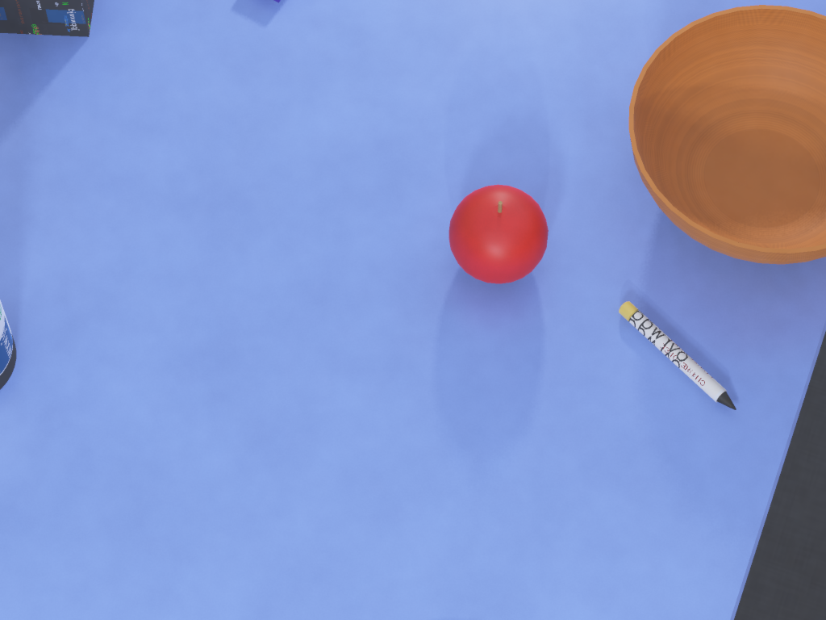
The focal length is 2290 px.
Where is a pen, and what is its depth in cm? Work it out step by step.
Position in the image: (675, 354)
Opposite edges: (621, 305), (736, 409)
Span in the image = sqrt((736 - 621)^2 + (409 - 305)^2) = 155 px
Actual span: about 9.8 cm
Depth = focal length * actual span / span in the image = 2290 * 9.8 / 155 = 144.8 cm
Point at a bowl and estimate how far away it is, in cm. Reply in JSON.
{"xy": [739, 132], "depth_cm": 150.5}
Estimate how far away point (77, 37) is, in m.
1.546
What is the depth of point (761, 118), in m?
1.508
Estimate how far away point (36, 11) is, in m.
1.523
